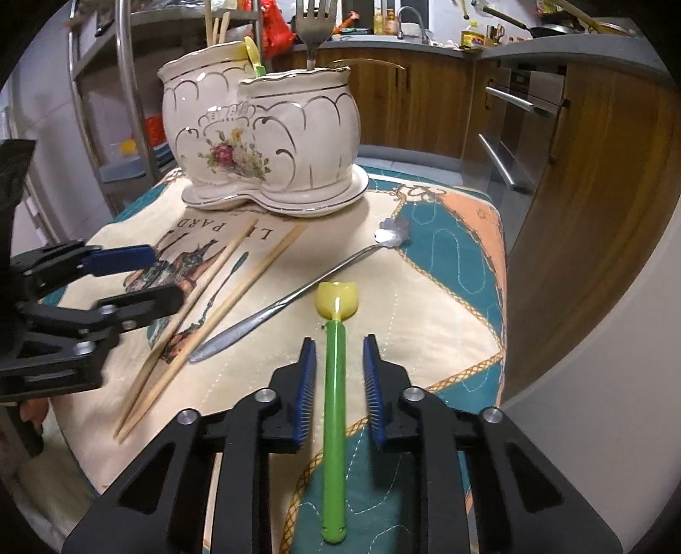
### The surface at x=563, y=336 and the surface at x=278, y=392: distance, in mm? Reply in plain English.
The distance of the surface at x=563, y=336 from the surface at x=278, y=392 is about 433 mm.

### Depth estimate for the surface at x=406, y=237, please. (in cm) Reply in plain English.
The surface at x=406, y=237 appears at a camera distance of 18.2 cm.

